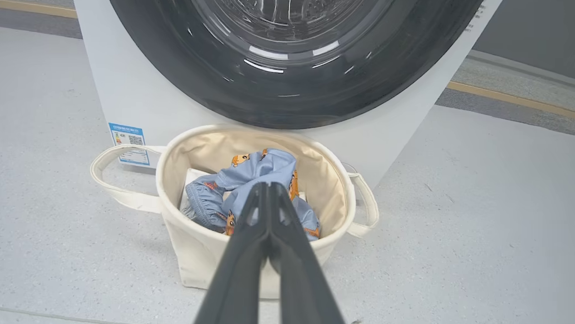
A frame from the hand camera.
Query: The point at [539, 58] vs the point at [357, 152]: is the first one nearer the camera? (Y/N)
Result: N
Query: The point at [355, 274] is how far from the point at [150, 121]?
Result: roughly 52.5 cm
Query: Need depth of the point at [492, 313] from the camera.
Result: roughly 57.9 cm
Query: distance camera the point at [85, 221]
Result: roughly 53.9 cm
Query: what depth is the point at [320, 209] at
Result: roughly 49.5 cm
